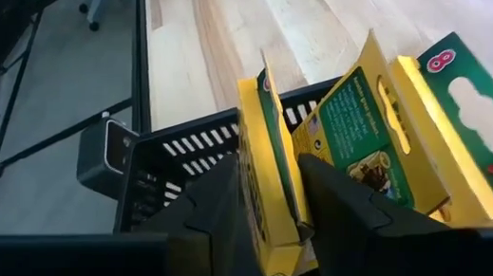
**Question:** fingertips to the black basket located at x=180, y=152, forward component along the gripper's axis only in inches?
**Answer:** 3.6 inches

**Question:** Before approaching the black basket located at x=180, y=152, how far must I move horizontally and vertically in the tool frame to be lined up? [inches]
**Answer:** 2.1 inches left; 1.5 inches down

